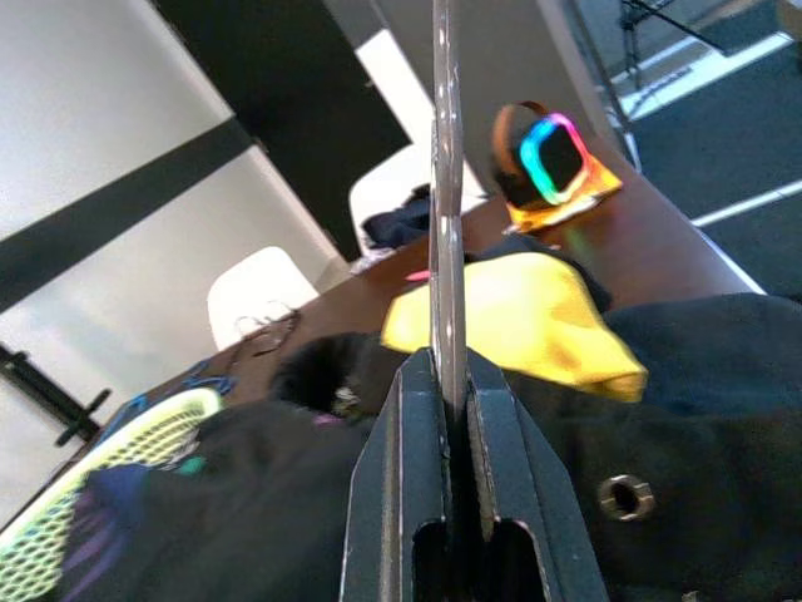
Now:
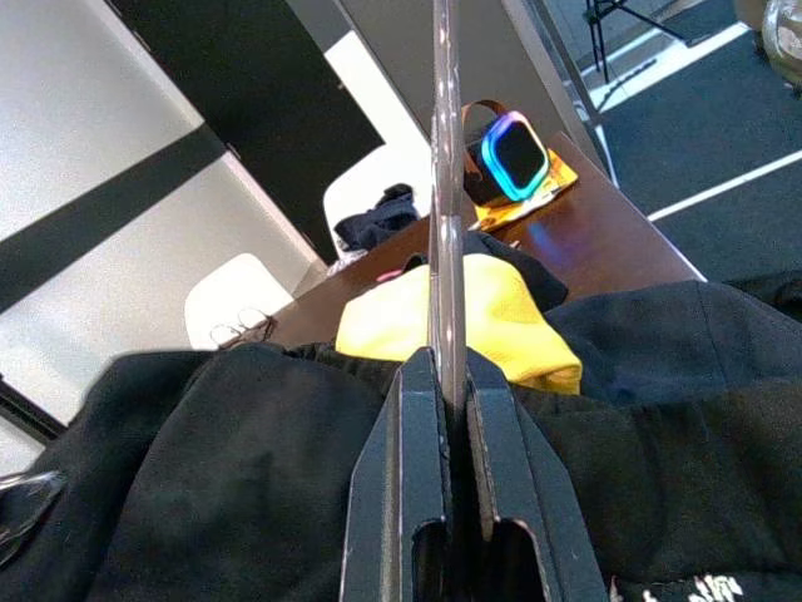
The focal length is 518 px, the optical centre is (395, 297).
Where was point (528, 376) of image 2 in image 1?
[586, 382]
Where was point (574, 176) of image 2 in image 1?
[616, 182]
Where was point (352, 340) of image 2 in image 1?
[403, 335]
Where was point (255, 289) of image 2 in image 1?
[281, 282]
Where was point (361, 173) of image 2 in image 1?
[390, 171]
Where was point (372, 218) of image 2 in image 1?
[399, 217]
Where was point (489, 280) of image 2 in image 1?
[551, 282]
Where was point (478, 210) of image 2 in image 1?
[512, 212]
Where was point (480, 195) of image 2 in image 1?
[518, 197]
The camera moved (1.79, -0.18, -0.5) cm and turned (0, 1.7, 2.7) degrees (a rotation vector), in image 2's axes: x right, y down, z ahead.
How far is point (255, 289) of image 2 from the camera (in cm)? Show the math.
Same point in image 1: (281, 282)
Lens distortion: small
Without the rotation = (281, 282) rotated by (0, -1.7, -2.7) degrees = (264, 288)
Shift in x = 264 − 255 = 9 px, too small to triangulate
Estimated depth ≈ 101.4 cm
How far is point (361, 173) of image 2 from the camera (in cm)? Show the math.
Same point in image 1: (390, 171)
Lens distortion: small
Without the rotation = (390, 171) rotated by (0, -1.7, -2.7) degrees = (369, 172)
Shift in x = 369 − 361 = 8 px, too small to triangulate
Estimated depth ≈ 123.5 cm
